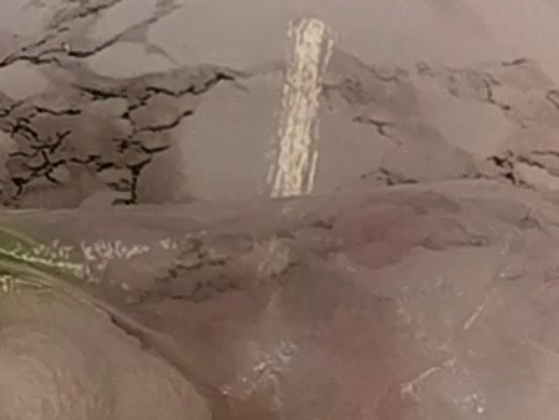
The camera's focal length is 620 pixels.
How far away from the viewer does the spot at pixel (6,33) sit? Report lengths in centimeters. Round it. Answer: Depth: 20 centimeters.
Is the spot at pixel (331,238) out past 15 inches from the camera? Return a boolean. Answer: False
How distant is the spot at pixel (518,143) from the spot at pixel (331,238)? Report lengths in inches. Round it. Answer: I'd say 3 inches.
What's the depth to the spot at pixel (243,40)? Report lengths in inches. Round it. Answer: 8 inches, roughly.
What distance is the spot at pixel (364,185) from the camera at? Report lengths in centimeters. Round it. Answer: 19 centimeters, roughly.
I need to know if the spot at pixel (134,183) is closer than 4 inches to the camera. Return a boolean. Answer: False
